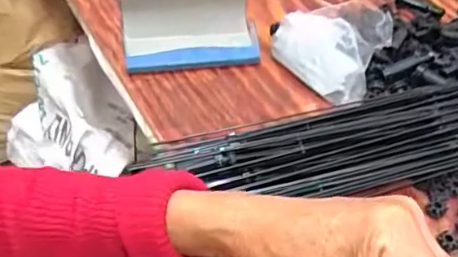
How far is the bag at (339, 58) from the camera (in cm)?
62.7
